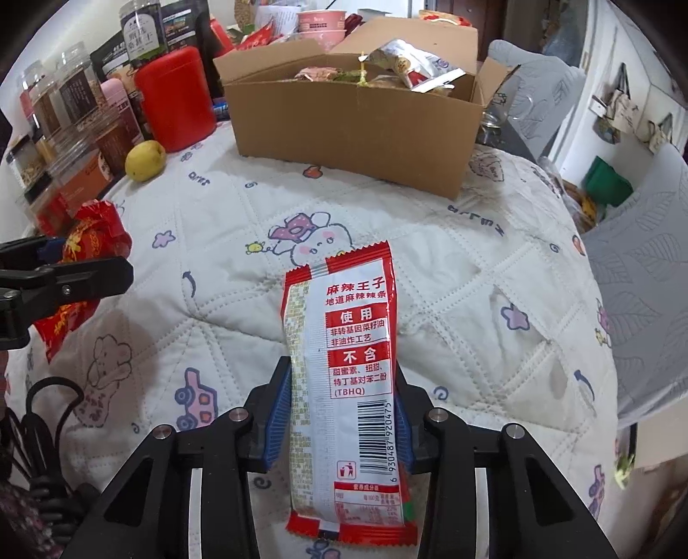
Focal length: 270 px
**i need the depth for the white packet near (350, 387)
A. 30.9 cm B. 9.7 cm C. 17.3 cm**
B. 9.7 cm

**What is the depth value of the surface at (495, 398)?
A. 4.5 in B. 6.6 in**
A. 4.5 in

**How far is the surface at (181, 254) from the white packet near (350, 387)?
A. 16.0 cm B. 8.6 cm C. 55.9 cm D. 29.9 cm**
A. 16.0 cm

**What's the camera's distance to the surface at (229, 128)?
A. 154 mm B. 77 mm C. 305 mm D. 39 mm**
C. 305 mm

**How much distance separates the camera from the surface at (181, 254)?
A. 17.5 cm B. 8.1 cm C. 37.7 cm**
A. 17.5 cm

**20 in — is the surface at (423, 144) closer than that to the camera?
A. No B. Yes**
B. Yes

